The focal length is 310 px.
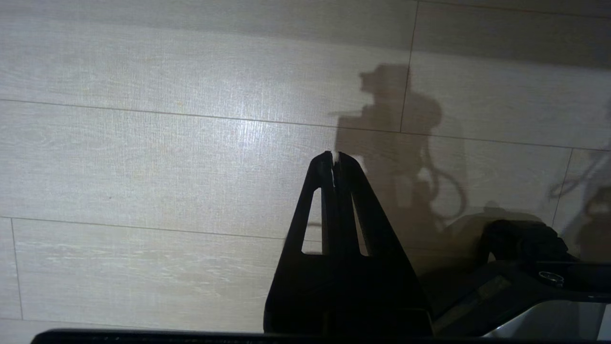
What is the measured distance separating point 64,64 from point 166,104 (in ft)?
0.542

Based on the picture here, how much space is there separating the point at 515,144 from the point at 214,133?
0.488m

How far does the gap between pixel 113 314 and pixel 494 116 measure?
0.747 meters

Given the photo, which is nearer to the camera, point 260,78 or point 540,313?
point 540,313

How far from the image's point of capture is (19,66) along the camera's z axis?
476 mm

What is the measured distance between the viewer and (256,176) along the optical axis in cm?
51.2

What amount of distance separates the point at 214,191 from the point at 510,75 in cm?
50.6

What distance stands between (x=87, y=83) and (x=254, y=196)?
31.3 cm

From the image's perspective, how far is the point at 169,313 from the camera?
565 millimetres

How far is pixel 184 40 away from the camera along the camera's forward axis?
46.8 cm

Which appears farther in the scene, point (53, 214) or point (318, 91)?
point (53, 214)

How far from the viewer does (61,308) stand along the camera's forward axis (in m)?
0.563

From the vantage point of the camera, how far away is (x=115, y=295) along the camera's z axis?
0.557m

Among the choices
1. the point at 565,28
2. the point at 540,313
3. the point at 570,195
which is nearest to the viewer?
the point at 540,313

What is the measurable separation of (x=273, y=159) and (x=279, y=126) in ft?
0.175

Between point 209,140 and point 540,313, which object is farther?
point 209,140

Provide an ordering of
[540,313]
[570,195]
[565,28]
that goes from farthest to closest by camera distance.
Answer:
[570,195]
[565,28]
[540,313]

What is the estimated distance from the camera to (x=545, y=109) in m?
0.493

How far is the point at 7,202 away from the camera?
52.3cm

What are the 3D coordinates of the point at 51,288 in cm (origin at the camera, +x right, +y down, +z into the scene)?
(-46.1, 20.7, 55.5)

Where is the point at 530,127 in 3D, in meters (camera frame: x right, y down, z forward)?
(0.360, -0.075, 0.499)

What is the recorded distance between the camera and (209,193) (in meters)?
0.518

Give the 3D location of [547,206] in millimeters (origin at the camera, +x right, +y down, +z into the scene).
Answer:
(409, 55, 527)
